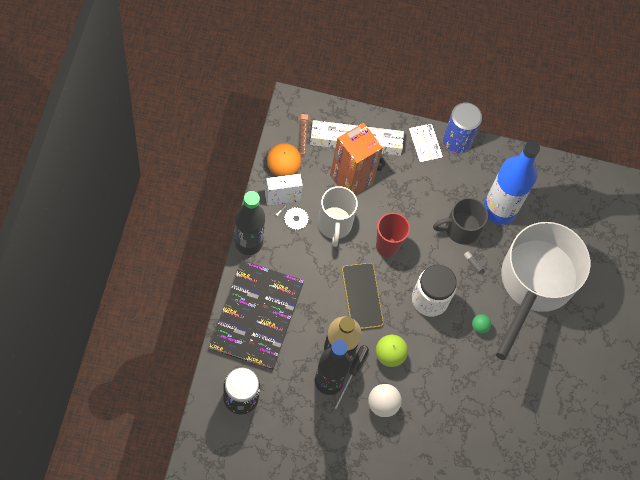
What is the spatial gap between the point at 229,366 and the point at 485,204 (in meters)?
0.66

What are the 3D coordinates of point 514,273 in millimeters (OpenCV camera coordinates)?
(402, 69, 2577)

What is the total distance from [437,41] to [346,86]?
32.0 centimetres

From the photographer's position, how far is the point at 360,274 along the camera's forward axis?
8.671 ft

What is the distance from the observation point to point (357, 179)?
2.64 meters

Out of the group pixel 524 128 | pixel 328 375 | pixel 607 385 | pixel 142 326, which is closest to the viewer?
pixel 328 375

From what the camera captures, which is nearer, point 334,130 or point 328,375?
point 328,375

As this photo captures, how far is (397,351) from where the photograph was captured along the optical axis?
2531 millimetres

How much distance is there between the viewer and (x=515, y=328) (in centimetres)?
251.3

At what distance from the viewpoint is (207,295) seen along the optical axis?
3.38 m

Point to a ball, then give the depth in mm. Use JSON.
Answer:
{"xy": [384, 400], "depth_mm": 2485}

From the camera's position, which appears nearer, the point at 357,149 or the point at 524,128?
the point at 357,149

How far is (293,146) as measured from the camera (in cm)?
269.0

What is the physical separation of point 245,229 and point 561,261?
0.70 m

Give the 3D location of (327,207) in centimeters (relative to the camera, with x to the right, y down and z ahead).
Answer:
(1.6, -7.0, 269.0)

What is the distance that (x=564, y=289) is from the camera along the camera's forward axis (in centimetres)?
267.1

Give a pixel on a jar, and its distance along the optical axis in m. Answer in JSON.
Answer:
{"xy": [241, 391], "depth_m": 2.426}

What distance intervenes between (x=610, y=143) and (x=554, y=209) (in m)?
0.99

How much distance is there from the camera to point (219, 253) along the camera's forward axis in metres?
3.42
